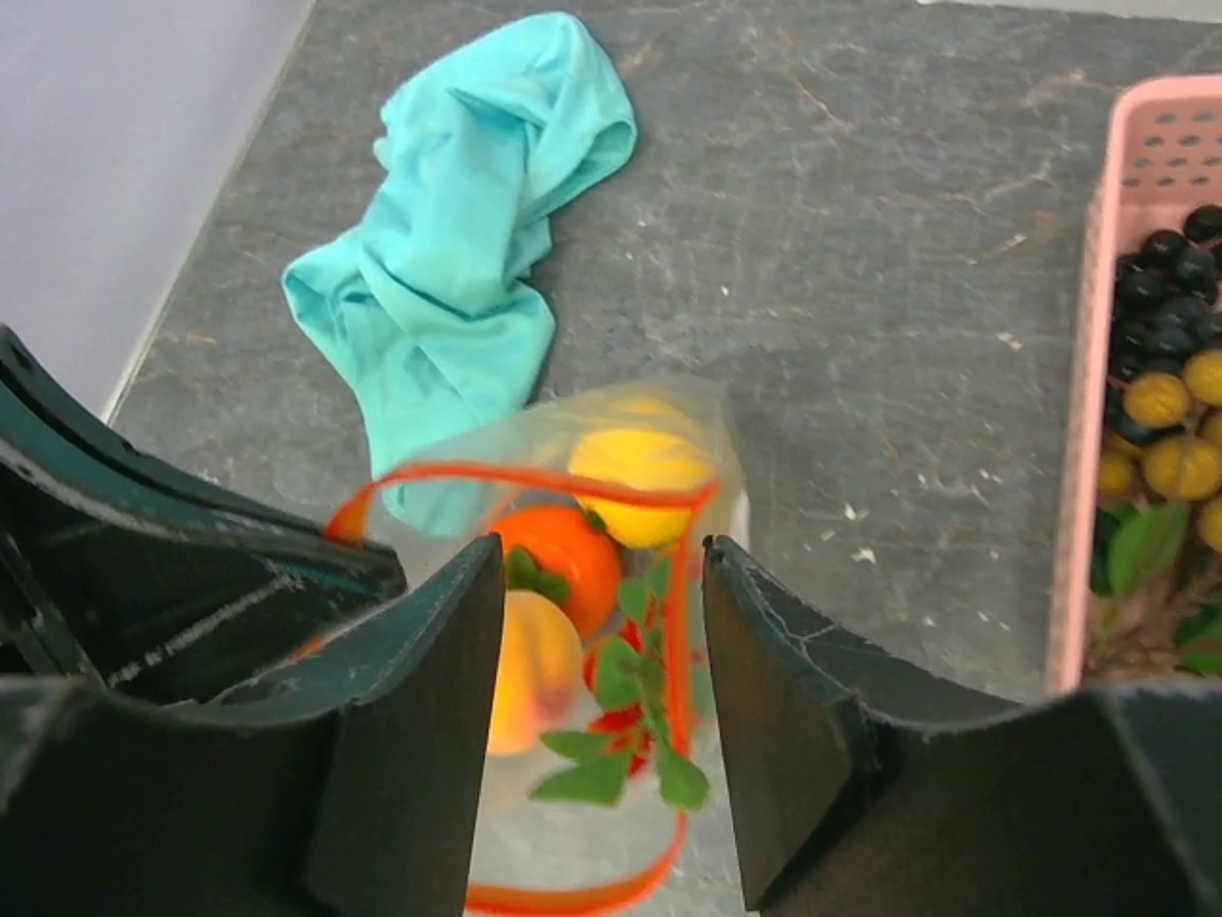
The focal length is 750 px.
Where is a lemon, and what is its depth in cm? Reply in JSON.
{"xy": [1180, 469], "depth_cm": 30.2}
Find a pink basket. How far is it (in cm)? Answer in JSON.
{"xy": [1165, 134], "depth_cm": 35.1}
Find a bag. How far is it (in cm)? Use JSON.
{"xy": [604, 543], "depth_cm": 40.6}
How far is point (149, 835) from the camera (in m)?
0.04
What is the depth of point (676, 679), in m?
0.22
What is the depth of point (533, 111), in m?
0.51
